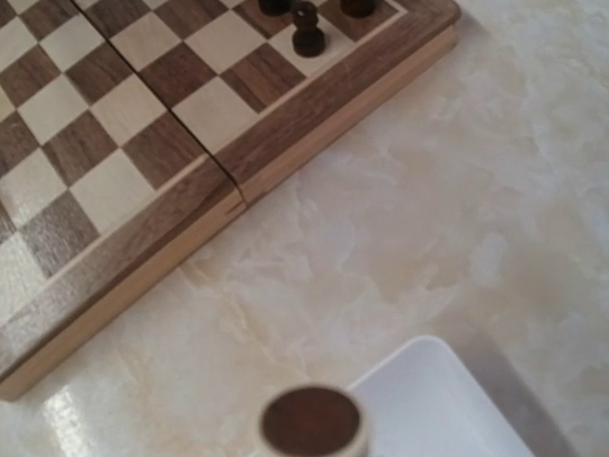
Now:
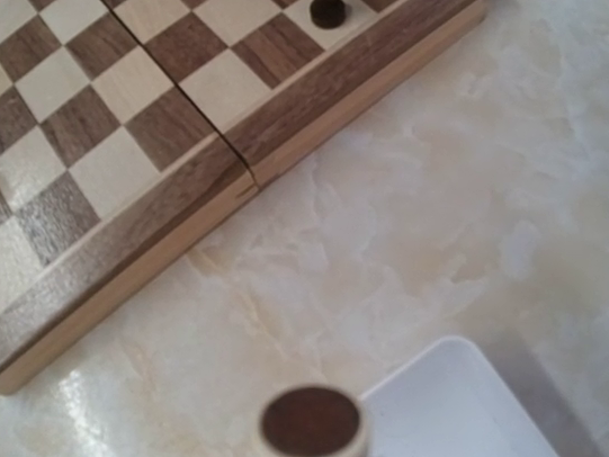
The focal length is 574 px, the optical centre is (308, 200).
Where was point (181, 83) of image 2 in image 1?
[174, 108]
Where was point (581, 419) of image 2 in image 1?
[549, 414]
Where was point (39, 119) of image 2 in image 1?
[41, 142]
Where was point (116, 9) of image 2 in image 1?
[112, 39]
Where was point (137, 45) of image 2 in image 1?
[132, 73]
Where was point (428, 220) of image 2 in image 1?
[403, 232]
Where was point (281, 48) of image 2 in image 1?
[267, 76]
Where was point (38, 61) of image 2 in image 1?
[39, 87]
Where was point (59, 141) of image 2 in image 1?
[60, 162]
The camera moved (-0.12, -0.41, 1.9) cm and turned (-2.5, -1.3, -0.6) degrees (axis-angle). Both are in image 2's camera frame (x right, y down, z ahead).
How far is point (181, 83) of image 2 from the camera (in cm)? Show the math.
Match in image 1: (174, 108)
Lens distortion: small
Corrected for the turn = (174, 108) rotated by (2.5, 1.3, 0.6) degrees = (188, 81)
Disparity in x = 188 - 181 = 7 px, too small to triangulate
Depth by eye ≈ 24.0 cm
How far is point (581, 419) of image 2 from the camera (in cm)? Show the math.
Match in image 1: (549, 414)
Lens distortion: too large to triangulate
Depth by eye ≈ 19.8 cm
